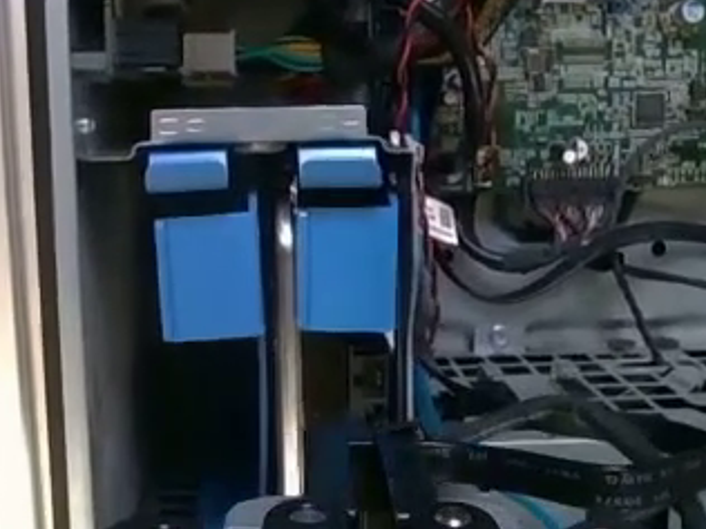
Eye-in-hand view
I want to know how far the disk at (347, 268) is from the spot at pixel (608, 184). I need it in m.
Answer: 0.171 metres
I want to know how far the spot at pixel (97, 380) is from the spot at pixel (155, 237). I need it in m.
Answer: 0.033 metres
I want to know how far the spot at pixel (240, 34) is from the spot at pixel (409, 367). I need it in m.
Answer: 0.153 metres
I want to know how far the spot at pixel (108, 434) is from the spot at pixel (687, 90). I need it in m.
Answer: 0.237 metres
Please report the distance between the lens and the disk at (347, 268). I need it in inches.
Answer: 7.3 inches
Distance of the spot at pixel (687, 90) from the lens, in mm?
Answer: 325 millimetres
